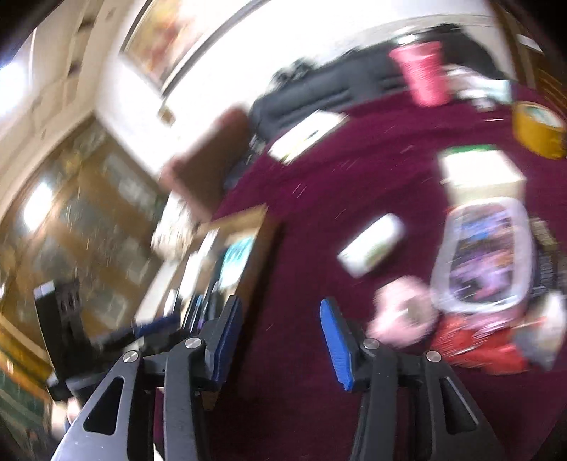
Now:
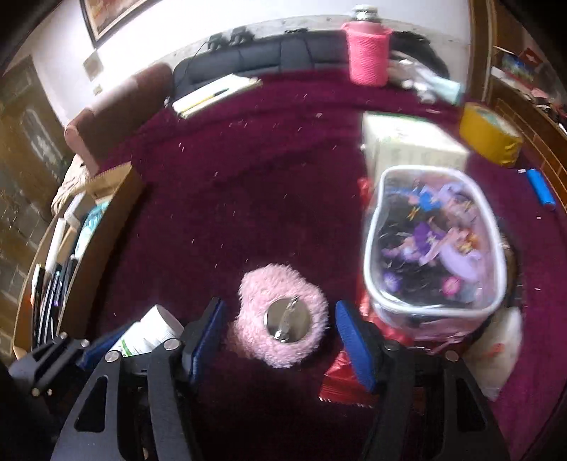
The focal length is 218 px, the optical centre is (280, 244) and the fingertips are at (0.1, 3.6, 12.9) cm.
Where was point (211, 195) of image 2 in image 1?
[340, 231]
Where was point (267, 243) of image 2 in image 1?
[390, 265]
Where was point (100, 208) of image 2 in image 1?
[241, 244]
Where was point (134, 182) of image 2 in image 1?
[270, 221]
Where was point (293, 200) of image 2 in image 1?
[405, 230]
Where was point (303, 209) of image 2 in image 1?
[412, 237]
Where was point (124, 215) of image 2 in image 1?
[266, 249]
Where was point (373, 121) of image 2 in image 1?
[454, 159]
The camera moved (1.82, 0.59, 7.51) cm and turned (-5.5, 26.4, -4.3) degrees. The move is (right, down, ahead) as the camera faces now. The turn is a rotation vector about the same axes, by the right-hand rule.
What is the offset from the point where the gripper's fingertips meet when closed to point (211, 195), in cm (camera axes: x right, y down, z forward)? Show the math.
Same point in image 1: (340, 231)
Lens distortion: too large to triangulate
Depth by eye ≈ 20.1 cm
Right of the camera ≈ -6.8 cm
Down from the camera ≈ -4.8 cm
Offset = (right, down, depth) - fingertips = (-6.8, -4.8, 20.1) - (0.1, 3.6, 12.9) = (-6.9, -8.4, 7.2) cm
Is that point where the fingertips would close? no
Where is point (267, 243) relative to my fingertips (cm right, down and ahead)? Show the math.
Same point in image 1: (390, 265)
Lens distortion: too large to triangulate
Depth by eye ≈ 15.9 cm
Right of the camera = (x - centre x) * depth / focal length = (267 - 280) * 15.9 / 218 = -0.9 cm
Down from the camera = (y - centre y) * depth / focal length = (243 - 244) * 15.9 / 218 = -0.1 cm
Offset = (right, down, depth) - fingertips = (-0.9, -0.1, 15.9) - (0.1, 3.6, 12.9) = (-1.0, -3.7, 3.0) cm
Is that point where the fingertips would close? no
